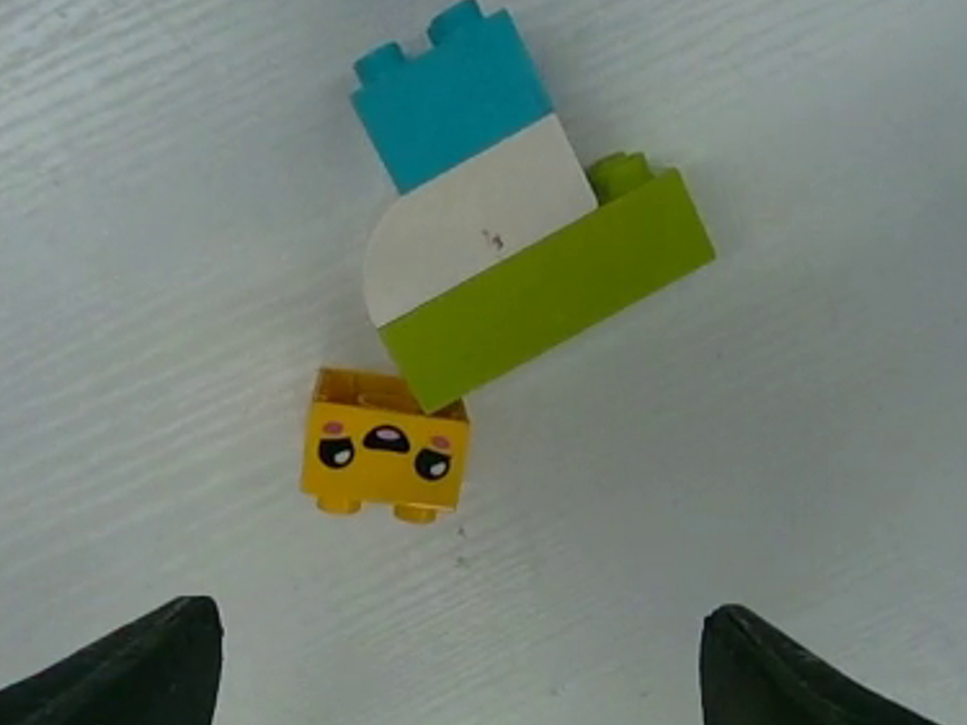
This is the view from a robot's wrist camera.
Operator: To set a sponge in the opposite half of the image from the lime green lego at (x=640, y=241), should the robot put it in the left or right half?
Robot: Left
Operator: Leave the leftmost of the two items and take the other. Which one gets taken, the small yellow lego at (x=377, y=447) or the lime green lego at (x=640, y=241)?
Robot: The lime green lego
